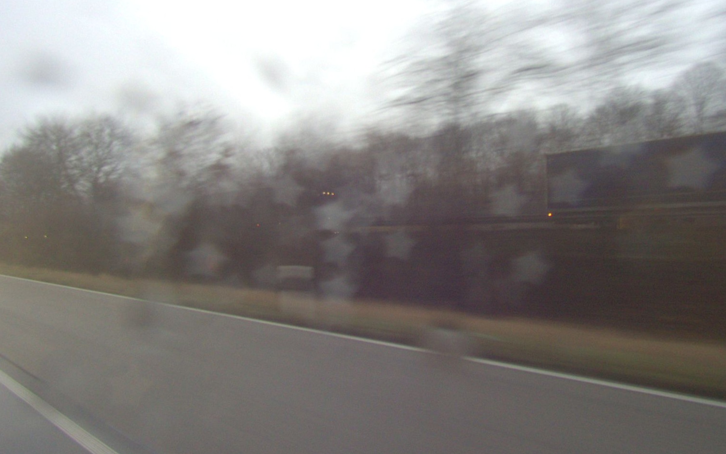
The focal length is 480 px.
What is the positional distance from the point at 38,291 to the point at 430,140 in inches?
525

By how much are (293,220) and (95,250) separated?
52.6 ft

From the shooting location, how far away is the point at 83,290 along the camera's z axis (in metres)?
14.7

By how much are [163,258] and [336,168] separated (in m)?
8.73

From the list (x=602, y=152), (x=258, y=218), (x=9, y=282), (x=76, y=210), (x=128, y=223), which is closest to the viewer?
(x=602, y=152)

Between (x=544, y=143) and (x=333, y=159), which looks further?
(x=333, y=159)

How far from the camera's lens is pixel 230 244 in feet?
55.8

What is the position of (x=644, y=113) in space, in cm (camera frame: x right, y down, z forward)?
(765, -299, 1298)

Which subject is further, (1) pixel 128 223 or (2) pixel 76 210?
(2) pixel 76 210

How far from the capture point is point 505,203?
37.6 ft

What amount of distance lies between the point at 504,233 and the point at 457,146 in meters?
6.03

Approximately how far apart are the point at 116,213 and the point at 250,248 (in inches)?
524

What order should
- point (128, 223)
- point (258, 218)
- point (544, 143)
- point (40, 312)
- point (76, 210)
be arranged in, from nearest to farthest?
1. point (40, 312)
2. point (544, 143)
3. point (258, 218)
4. point (128, 223)
5. point (76, 210)

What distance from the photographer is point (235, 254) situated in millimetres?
16963

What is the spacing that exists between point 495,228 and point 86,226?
22.7m

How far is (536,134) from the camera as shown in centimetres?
1619

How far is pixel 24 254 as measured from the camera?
3433cm

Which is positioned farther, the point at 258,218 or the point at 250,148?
the point at 250,148

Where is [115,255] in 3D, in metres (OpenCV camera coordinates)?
(-11.97, 1.33, 23.20)

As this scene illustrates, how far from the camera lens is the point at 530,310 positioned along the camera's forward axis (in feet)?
33.4

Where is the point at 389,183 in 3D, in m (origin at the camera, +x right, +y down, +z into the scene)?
(1.04, -1.64, 18.74)

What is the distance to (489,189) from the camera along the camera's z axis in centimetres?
1231

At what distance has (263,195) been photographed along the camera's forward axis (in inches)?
759
